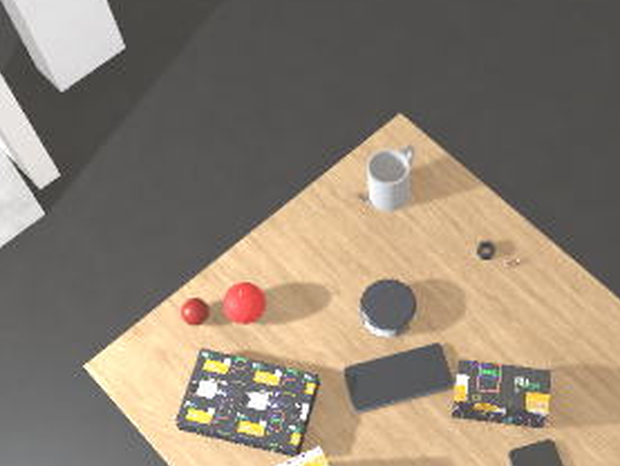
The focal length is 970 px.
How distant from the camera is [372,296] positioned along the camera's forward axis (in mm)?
1448

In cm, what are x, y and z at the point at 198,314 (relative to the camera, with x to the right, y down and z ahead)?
(-16.6, 12.4, 145.7)

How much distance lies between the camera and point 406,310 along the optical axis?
143.2cm

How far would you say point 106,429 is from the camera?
93.74 inches

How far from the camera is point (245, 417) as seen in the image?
137.2 cm

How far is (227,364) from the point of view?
141.5 cm

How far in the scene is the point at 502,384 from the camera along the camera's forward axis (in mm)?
1323

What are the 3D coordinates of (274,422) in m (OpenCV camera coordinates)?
(-0.050, 0.269, 1.365)

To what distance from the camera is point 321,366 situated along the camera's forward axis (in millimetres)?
1438

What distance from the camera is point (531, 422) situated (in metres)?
1.343

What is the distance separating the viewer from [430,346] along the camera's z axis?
1429mm
